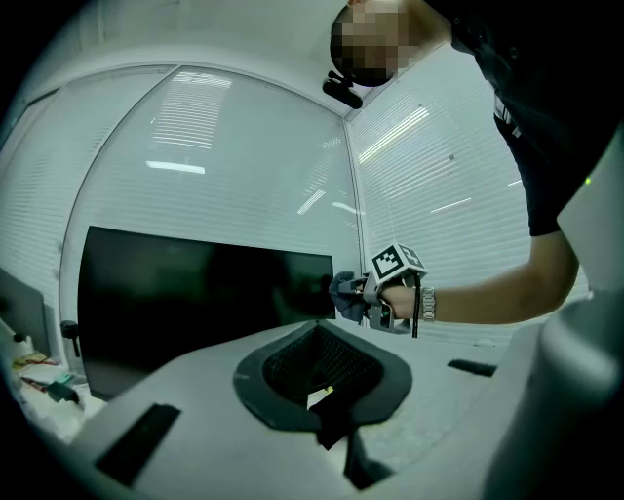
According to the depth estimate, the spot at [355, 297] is 32.2 centimeters from the camera.
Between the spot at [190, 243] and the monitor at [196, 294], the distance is 10.1 centimeters.
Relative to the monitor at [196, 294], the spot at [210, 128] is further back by 21.6 centimeters.
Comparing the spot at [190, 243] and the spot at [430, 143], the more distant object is the spot at [430, 143].
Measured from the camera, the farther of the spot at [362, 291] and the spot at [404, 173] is the spot at [404, 173].
